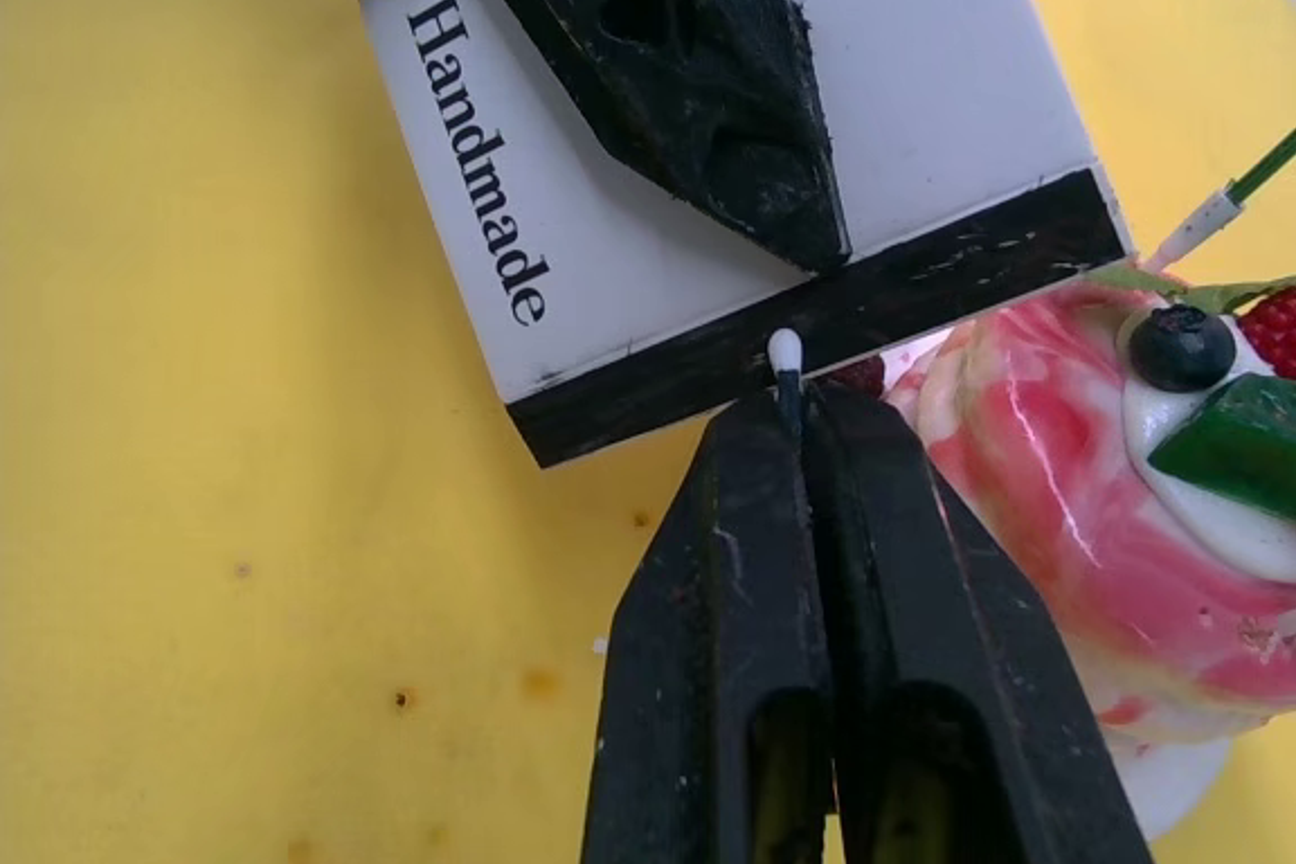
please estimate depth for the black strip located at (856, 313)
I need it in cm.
11.5 cm or so.
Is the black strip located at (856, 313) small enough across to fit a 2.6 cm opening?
Yes
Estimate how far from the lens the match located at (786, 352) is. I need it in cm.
Roughly 11.2 cm from the viewpoint.
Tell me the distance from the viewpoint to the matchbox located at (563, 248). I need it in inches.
4.8 in.
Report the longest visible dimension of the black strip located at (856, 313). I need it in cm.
8.5 cm, roughly.
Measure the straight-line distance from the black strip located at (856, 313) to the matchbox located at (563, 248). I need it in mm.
Straight line: 41 mm.
